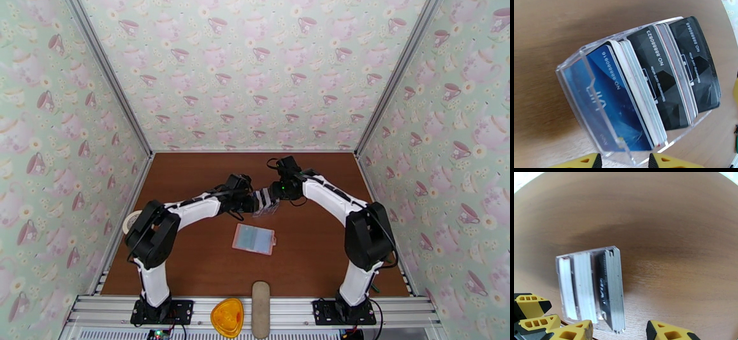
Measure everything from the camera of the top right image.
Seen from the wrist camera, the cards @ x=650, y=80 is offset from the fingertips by 0.5 in right.
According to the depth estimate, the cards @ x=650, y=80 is 3.8 in from the camera.
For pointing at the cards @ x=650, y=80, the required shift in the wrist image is up.
